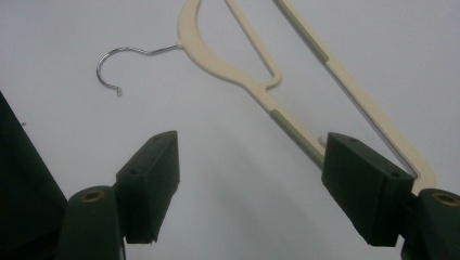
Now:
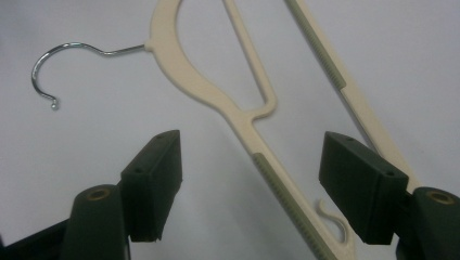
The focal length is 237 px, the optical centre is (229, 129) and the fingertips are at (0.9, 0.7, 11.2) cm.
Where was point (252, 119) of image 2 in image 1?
[265, 88]
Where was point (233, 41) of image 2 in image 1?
[242, 36]
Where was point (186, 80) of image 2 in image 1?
[212, 66]
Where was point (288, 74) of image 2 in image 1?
[286, 55]
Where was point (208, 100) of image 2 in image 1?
[231, 78]
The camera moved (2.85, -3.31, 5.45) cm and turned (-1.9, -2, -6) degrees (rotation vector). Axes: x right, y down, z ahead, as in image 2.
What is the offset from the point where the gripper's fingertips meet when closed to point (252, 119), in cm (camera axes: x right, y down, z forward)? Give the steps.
In image 1: (265, 88)
Lens distortion: small
Corrected for the turn = (265, 88) rotated by (1.9, 2, 6) degrees = (278, 84)
Parallax in y = 84 - 119 = -35 px
Pixels from centre = 84 - 129 = -45 px
Depth = (focal length * move down - pixels from centre * move ahead) / parallax = (237 * (-3.31) - (-45) * 5.45) / (-35) = (-784.47 - (-245.25)) / (-35) = -539.22 / (-35) = 15.4 cm
Right of the camera = (x - centre x) * depth / focal length = (252 - 229) * 15.4 / 237 = 1.5 cm
Down from the camera = (y - centre y) * depth / focal length = (119 - 129) * 15.4 / 237 = -0.6 cm
From the fingertips = (right, down, depth) - fingertips = (1.5, -0.6, 15.4) - (0.9, 0.7, 11.2) = (0.6, -1.3, 4.2) cm
Between the fingers? no
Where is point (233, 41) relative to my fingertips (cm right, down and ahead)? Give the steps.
In image 1: (242, 36)
Lens distortion: small
Corrected for the turn = (242, 36) rotated by (1.9, 2, 6) degrees = (261, 29)
Parallax in x = 261 - 233 = 28 px
Pixels from centre = 261 - 229 = 32 px
Depth = (focal length * move right - pixels from centre * move ahead) / parallax = (237 * 2.85 - 32 * 5.45) / 28 = (675.45 - 174.4) / 28 = 501.05 / 28 = 17.9 cm
Right of the camera = (x - centre x) * depth / focal length = (233 - 229) * 17.9 / 237 = 0.3 cm
Down from the camera = (y - centre y) * depth / focal length = (41 - 129) * 17.9 / 237 = -6.6 cm
From the fingertips = (right, down, depth) - fingertips = (0.3, -6.6, 17.9) - (0.9, 0.7, 11.2) = (-0.6, -7.3, 6.7) cm
Between the fingers? no
